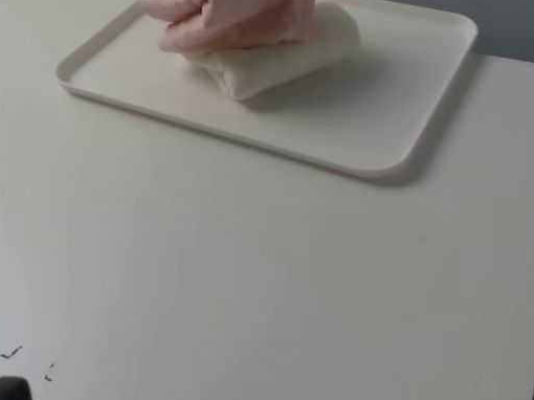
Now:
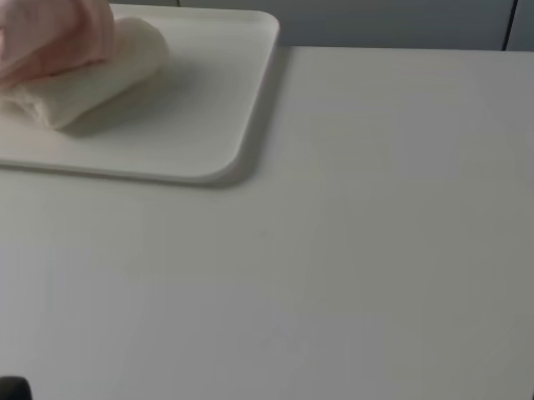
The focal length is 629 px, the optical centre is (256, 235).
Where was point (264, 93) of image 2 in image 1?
[448, 98]
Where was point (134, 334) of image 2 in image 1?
[276, 308]
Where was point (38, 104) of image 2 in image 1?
[227, 74]
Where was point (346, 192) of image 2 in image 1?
[518, 214]
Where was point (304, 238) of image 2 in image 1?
[463, 252]
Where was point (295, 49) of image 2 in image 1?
[489, 58]
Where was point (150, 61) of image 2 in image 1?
[340, 48]
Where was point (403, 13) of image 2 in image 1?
out of view
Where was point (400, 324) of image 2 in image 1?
out of view
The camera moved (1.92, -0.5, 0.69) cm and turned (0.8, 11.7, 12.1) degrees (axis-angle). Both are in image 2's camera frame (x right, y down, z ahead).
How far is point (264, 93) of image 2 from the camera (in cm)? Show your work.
Same point in image 1: (448, 98)
Lens distortion: small
With the camera's turn undone = (448, 98) rotated by (-0.8, -11.7, -12.1) degrees = (284, 89)
Parallax in x = 284 - 264 = 20 px
Pixels from centre = 284 - 256 = 28 px
Depth = (focal length * move right - pixels from centre * move ahead) / parallax = (629 * 1.92 - 28 * 0.69) / 20 = (1207.68 - 19.32) / 20 = 1188.36 / 20 = 59.4 cm
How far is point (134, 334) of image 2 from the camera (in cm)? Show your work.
Same point in image 1: (276, 308)
Lens distortion: small
With the camera's turn undone = (276, 308) rotated by (-0.8, -11.7, -12.1) degrees = (164, 326)
Parallax in x = 164 - 134 = 30 px
Pixels from centre = 164 - 256 = -92 px
Depth = (focal length * move right - pixels from centre * move ahead) / parallax = (629 * 1.92 - (-92) * 0.69) / 30 = (1207.68 - (-63.48)) / 30 = 1271.16 / 30 = 42.4 cm
